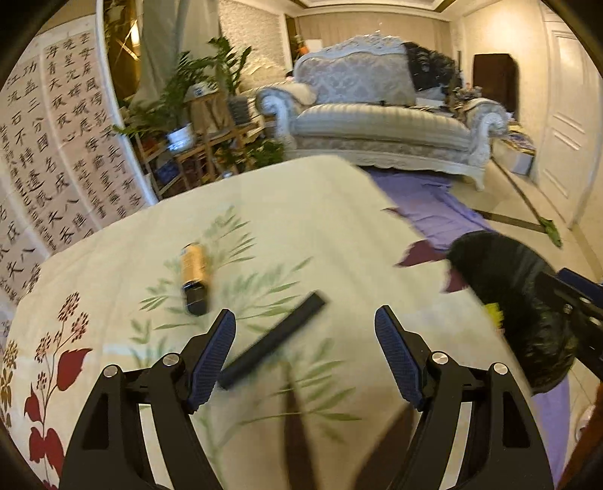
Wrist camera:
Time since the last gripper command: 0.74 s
Who's closer to the camera, the black strip near <273, 339> or pixel <431, 105>?
=> black strip near <273, 339>
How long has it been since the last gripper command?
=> 0.74 s
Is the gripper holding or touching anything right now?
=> No, the gripper is open and doesn't appear to be holding anything.
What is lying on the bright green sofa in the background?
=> The sofa isn't green; it's pale grey or silvery.
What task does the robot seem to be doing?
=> Picking up items from a table
From the viewpoint of this shot, is the battery near <194, 277> under 44 centimetres away?
=> Yes
